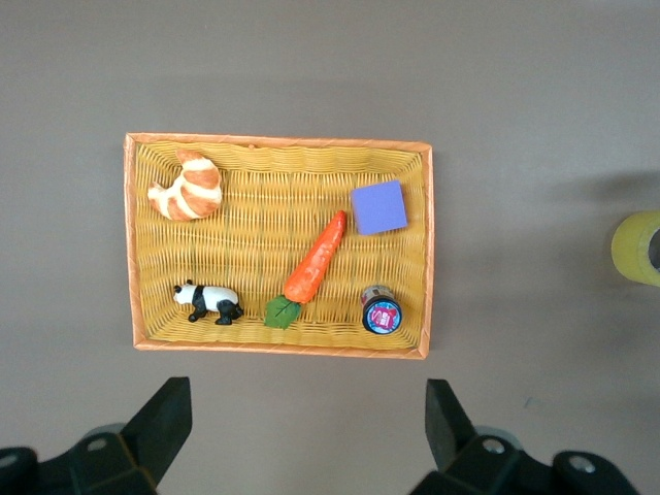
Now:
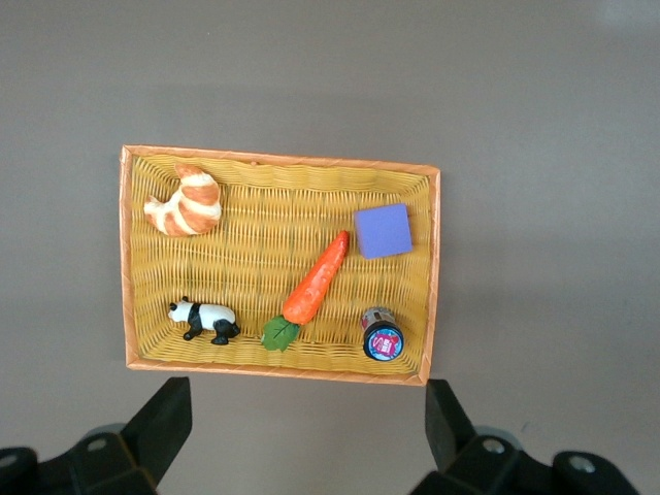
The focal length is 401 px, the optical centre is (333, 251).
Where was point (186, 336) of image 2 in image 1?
[190, 318]
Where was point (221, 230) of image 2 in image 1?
[222, 215]
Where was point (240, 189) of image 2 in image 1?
[240, 174]
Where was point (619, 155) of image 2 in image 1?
[610, 129]
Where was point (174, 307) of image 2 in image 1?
[179, 290]
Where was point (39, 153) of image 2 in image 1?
[48, 146]
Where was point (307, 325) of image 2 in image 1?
[308, 305]
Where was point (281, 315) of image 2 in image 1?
[282, 294]
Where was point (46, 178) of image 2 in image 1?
[55, 170]
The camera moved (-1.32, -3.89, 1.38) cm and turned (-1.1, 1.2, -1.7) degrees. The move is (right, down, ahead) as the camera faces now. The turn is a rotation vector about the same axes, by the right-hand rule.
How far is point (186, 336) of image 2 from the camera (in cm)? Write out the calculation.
In image 1: (190, 318)
Lens distortion: small
Corrected for the turn = (190, 318) rotated by (1.1, -1.2, 1.7) degrees = (179, 306)
Parallax in y = 306 - 336 = -30 px
Pixels from centre = 306 - 251 = 55 px
Depth = (focal length · move down - pixels from centre · move ahead) / parallax = (401 · (-3.89) - 55 · 1.38) / (-30) = (-1559.89 - 75.9) / (-30) = -1635.79 / (-30) = 54.5 cm
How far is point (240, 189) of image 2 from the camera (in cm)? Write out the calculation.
In image 1: (240, 174)
Lens distortion: small
Corrected for the turn = (240, 174) rotated by (1.1, -1.2, 1.7) degrees = (233, 163)
Parallax in y = 163 - 189 = -26 px
Pixels from centre = 163 - 251 = -88 px
Depth = (focal length · move down - pixels from centre · move ahead) / parallax = (401 · (-3.89) - (-88) · 1.38) / (-26) = (-1559.89 - (-121.44)) / (-26) = -1438.45 / (-26) = 55.3 cm
